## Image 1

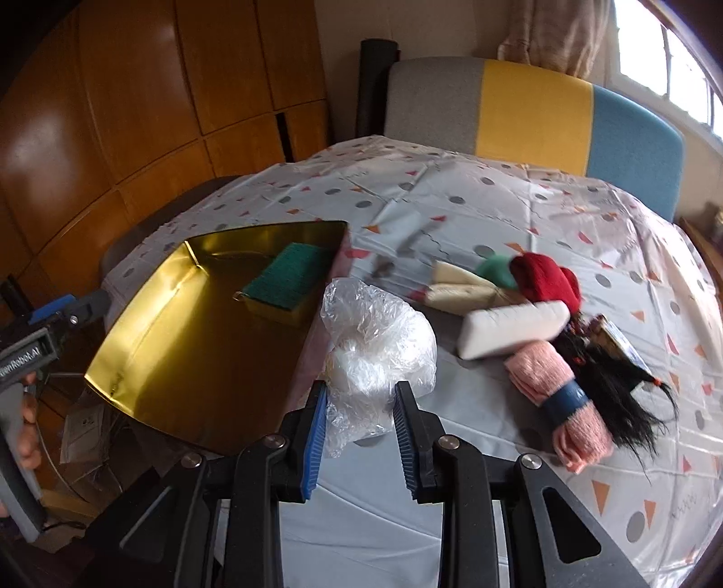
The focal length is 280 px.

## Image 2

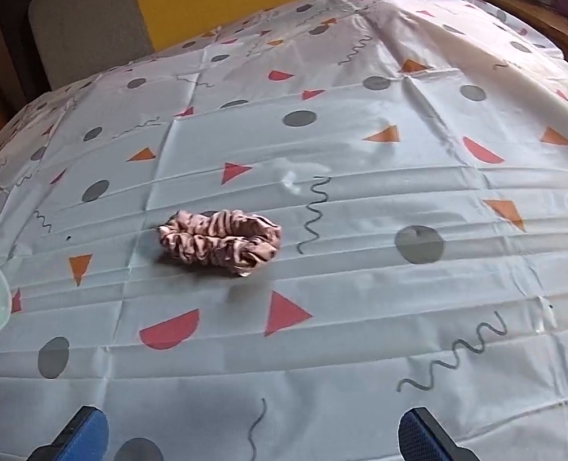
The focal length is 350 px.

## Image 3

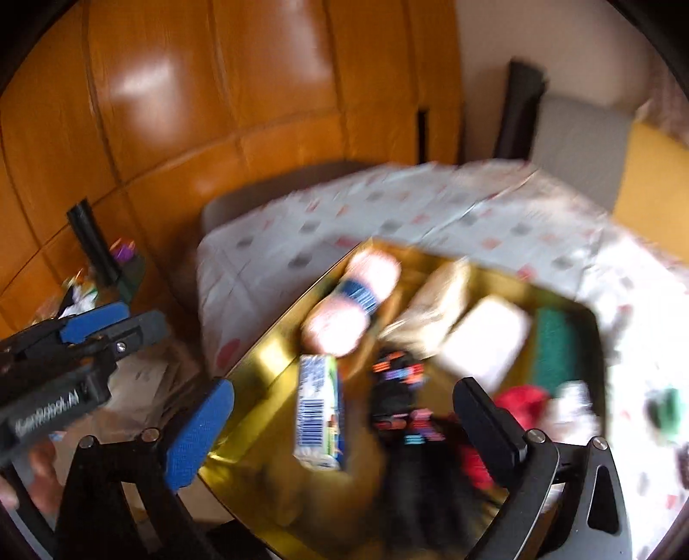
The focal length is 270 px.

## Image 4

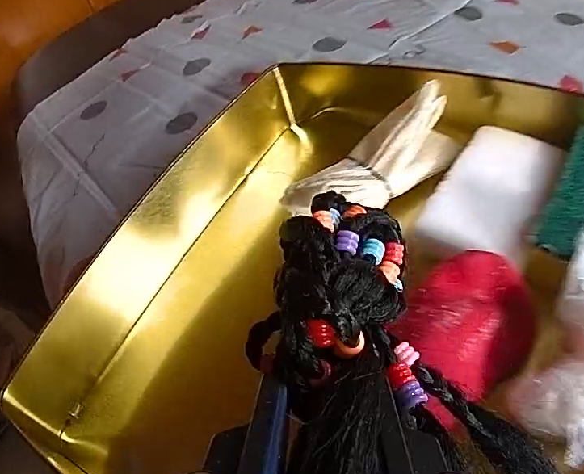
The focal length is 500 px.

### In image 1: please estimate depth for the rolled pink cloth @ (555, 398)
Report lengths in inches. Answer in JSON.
{"value_in": 6.8}

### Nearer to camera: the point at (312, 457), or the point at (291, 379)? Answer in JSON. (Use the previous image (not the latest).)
{"value": "point at (312, 457)"}

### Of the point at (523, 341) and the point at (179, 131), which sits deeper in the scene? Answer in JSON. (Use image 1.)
{"value": "point at (179, 131)"}

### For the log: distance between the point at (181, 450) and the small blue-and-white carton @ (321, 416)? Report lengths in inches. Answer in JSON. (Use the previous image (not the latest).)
{"value_in": 3.7}

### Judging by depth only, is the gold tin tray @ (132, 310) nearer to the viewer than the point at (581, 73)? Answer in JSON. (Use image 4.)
{"value": true}

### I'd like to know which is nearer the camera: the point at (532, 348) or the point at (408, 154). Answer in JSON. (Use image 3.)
{"value": "point at (532, 348)"}

